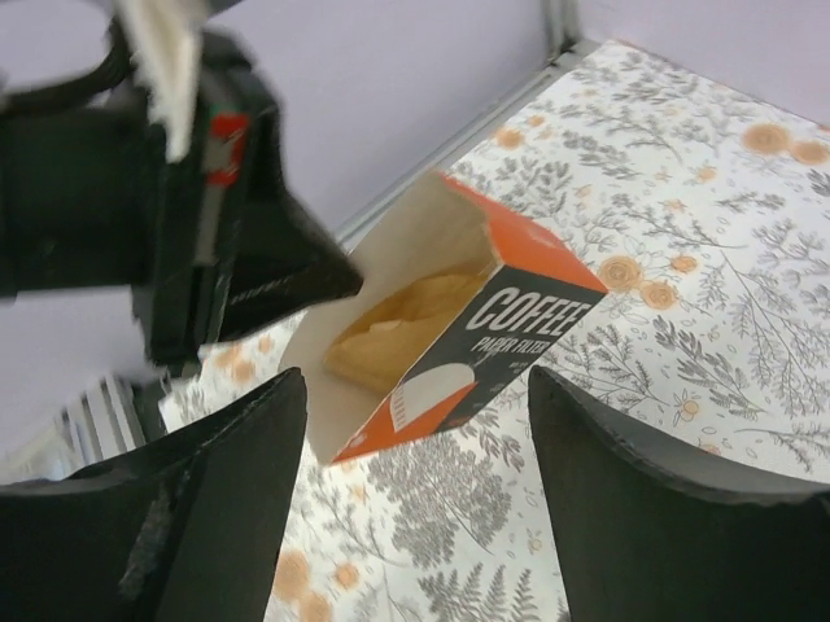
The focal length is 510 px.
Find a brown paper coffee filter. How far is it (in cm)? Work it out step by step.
Location: (376, 350)
Edge pixels: (350, 380), (442, 275)
Apparent size = √((442 − 350)² + (380 − 275)²) = 140 px
Actual size ≈ 6.9 cm
Depth = focal length × actual size ÷ apparent size = 510 × 6.9 ÷ 140 = 25.1 cm
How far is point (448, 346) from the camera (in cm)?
21.8
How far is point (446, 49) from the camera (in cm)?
60.0
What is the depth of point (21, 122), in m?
0.125
